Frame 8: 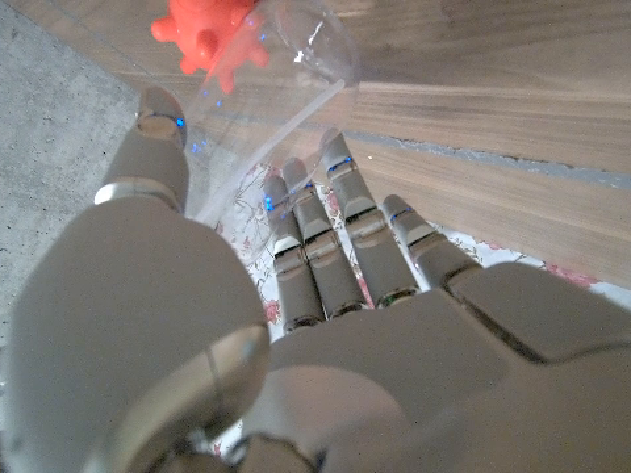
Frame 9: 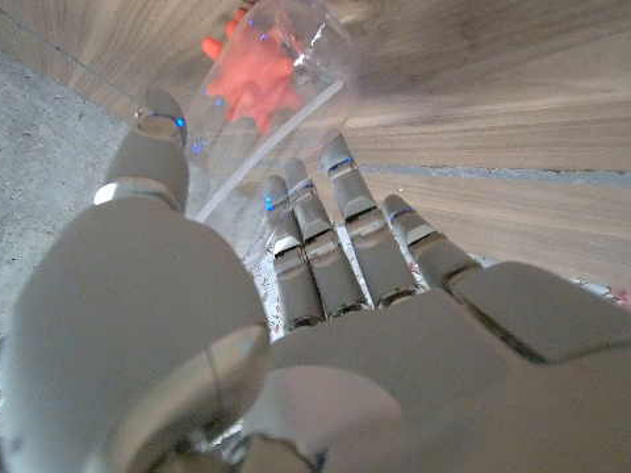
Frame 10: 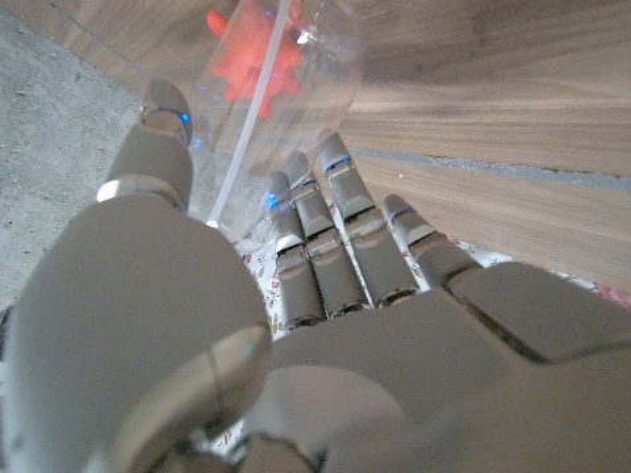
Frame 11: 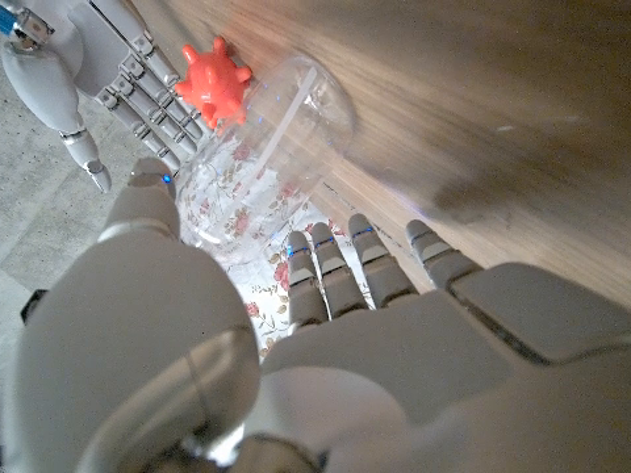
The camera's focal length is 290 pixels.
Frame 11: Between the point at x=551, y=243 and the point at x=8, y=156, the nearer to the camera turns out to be the point at x=551, y=243.
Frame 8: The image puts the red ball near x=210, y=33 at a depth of 14.9 centimeters.
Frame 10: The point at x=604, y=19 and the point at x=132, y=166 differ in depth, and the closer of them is the point at x=132, y=166.
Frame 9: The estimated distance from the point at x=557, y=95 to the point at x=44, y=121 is 76.8 centimeters.
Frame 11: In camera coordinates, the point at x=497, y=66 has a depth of 8.3 centimeters.
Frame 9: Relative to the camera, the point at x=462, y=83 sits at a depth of 17.6 centimeters.
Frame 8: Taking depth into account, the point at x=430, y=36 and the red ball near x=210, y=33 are 11.1 centimeters apart.
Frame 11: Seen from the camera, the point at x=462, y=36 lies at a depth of 8.3 centimeters.
